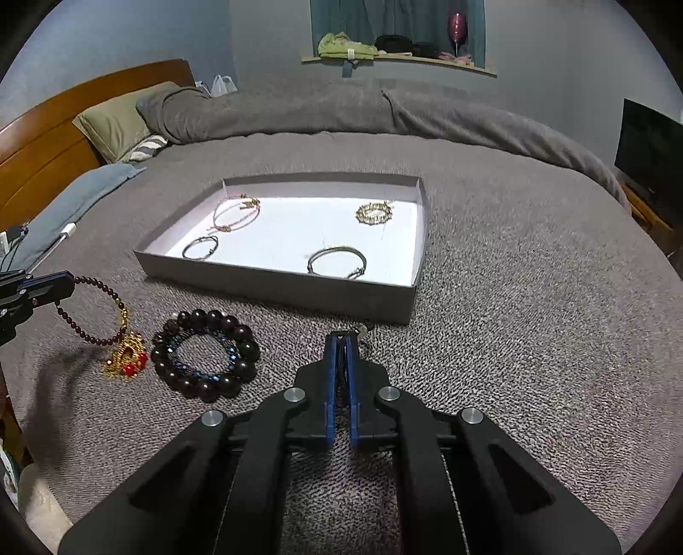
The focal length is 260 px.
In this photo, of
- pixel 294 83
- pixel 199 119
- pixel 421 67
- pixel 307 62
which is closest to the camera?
pixel 199 119

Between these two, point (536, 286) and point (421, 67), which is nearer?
point (536, 286)

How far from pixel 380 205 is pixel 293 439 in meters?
0.274

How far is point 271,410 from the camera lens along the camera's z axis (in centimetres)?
7.1

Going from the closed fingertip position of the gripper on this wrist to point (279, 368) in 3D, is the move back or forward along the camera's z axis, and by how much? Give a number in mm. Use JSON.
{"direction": "forward", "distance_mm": 28}

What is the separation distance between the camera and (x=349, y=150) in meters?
0.506

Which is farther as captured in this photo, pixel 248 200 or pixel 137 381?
pixel 248 200

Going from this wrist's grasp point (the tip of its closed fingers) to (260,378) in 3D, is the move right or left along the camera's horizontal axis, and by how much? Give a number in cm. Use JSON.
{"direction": "left", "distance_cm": 5.0}

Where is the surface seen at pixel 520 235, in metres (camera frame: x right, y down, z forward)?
(0.211, -0.052, 0.249)

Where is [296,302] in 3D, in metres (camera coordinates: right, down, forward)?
(-0.031, 0.017, 0.192)

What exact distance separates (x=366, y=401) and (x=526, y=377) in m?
0.122

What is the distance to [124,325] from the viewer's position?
0.623 ft

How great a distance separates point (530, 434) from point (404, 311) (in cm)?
11.7

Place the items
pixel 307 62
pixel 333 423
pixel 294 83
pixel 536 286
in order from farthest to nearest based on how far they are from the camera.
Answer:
pixel 307 62
pixel 294 83
pixel 536 286
pixel 333 423

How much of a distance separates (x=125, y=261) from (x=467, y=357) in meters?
0.408

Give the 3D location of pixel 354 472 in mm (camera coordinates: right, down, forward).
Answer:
(8, 93, 102)

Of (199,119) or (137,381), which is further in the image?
(199,119)

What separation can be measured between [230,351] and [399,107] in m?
0.693

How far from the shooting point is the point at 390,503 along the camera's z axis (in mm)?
89

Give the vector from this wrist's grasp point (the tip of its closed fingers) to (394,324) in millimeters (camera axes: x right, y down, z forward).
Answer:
(37, -6, 47)

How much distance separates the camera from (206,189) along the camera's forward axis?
334 mm

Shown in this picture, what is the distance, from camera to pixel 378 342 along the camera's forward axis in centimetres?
16.6

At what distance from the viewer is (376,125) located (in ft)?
2.023

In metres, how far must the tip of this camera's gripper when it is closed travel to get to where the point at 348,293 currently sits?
0.050

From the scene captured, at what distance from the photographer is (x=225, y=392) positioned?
0.456 feet

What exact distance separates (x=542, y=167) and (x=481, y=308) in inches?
22.36

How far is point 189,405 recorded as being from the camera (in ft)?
0.443
